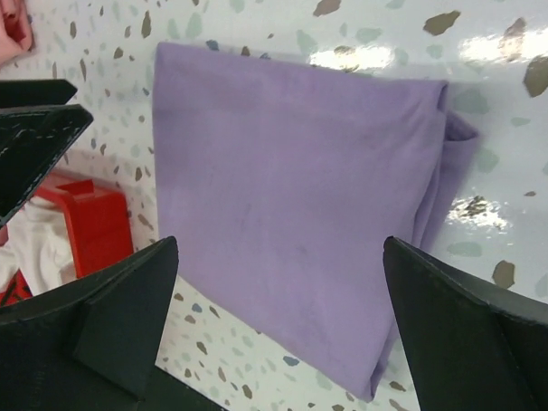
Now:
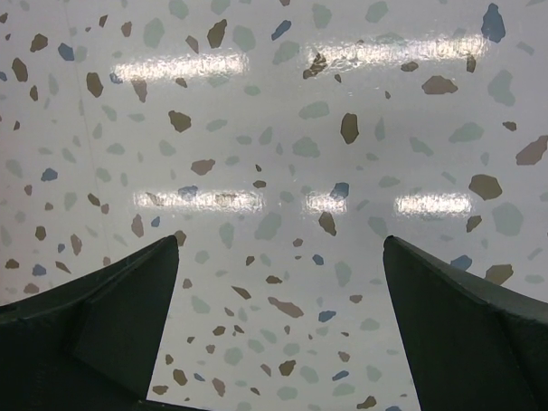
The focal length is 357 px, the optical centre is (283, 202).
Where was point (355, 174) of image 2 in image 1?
hidden
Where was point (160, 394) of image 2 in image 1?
out of view
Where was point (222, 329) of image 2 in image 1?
[341, 408]
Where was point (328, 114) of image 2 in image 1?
[480, 256]
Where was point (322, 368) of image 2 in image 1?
out of view
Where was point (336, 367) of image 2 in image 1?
out of view
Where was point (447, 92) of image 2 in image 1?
out of view
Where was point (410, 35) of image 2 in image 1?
out of view
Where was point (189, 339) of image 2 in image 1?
[310, 404]
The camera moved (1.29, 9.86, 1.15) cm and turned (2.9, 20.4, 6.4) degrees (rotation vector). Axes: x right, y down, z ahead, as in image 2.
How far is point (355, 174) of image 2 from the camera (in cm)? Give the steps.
Match in image 1: hidden, so can't triangulate
Estimated depth ≈ 25.3 cm
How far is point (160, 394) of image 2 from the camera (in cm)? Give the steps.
Match in image 1: out of view, so can't triangulate
Estimated depth ≈ 35.5 cm
